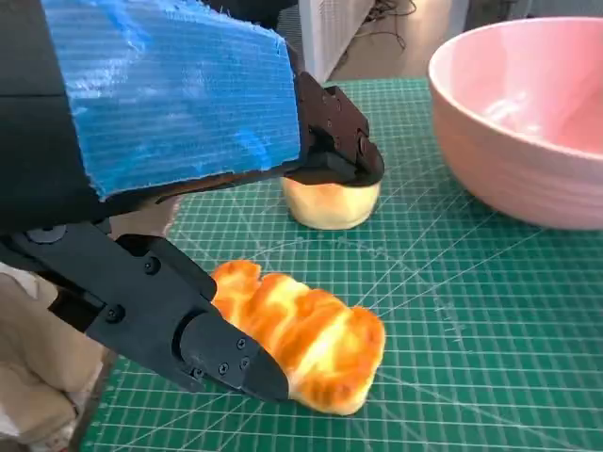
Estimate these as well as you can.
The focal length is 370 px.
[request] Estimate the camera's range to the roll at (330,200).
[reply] 26.7 centimetres
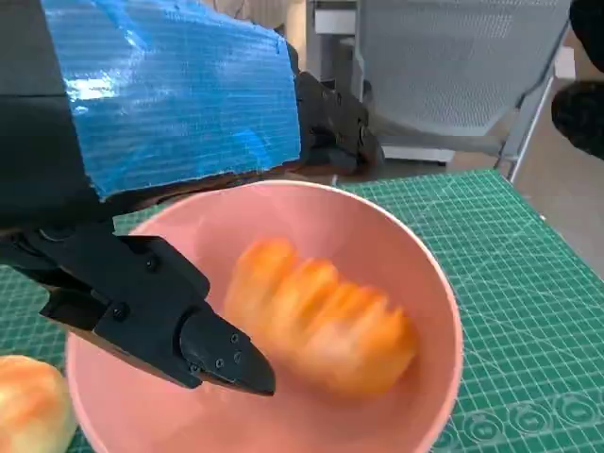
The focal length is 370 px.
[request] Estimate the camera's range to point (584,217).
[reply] 135.0 centimetres
